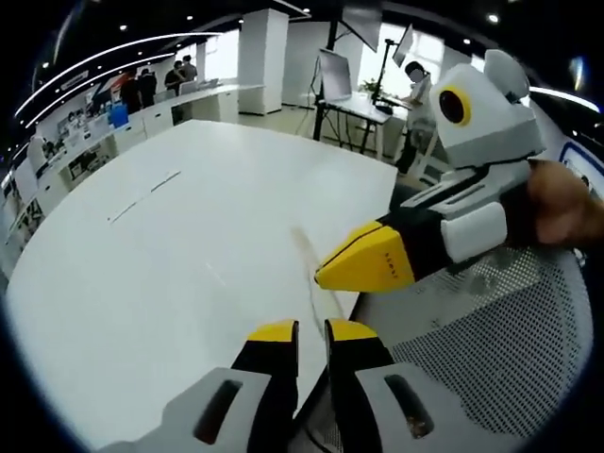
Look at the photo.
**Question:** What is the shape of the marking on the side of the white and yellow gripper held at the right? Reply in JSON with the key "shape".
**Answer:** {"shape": "round"}

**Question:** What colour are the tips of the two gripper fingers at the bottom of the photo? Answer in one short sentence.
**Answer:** The tips of the gripper fingers are yellow.

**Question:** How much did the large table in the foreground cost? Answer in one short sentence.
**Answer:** I can't tell the table's price from the photo.

**Question:** Identify whichever of the white table seen at 170,264 and the spot seen at 335,80 lies farther from the camera.
**Answer:** the spot seen at 335,80

**Question:** When you look at this picture and think about how far things are from the camera, which would you say is nearer, the surface at 384,256 or the surface at 435,157?
**Answer:** the surface at 384,256

